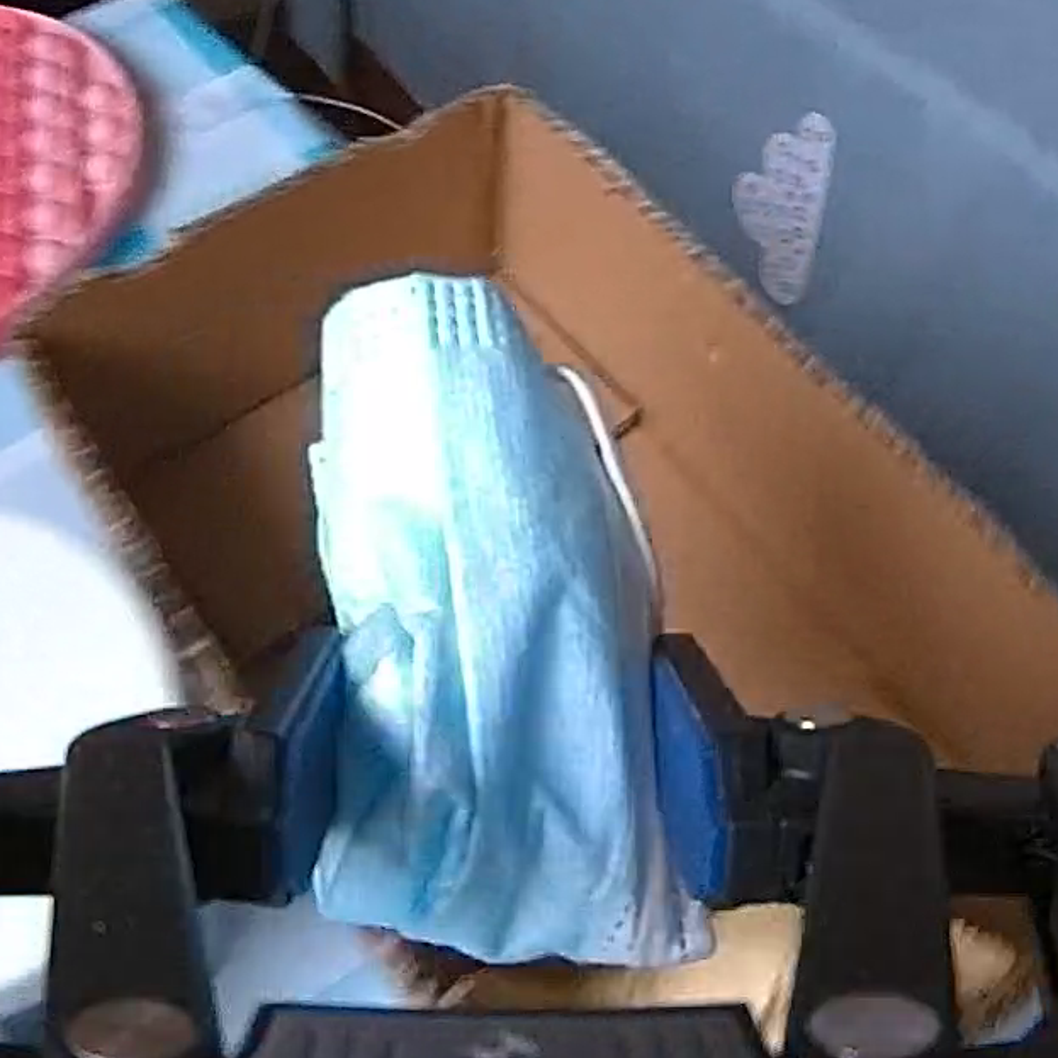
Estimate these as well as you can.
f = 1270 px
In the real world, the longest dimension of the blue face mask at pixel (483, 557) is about 0.079 m.
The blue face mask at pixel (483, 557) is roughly 0.037 m across.
